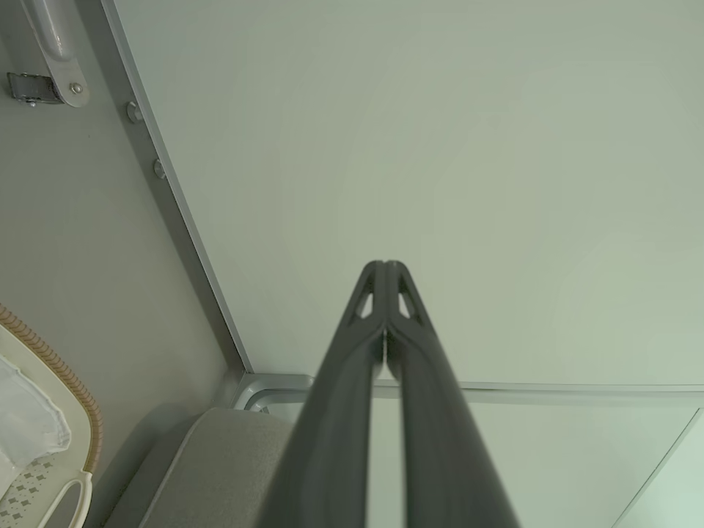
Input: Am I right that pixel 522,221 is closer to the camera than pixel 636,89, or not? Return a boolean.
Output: false
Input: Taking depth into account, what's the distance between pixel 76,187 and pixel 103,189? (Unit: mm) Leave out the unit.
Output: 48
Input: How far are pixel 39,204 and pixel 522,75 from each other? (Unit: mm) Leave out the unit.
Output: 684
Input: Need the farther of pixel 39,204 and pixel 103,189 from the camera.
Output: pixel 103,189
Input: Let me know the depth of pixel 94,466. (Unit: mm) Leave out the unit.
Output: 418
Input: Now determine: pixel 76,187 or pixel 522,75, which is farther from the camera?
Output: pixel 76,187
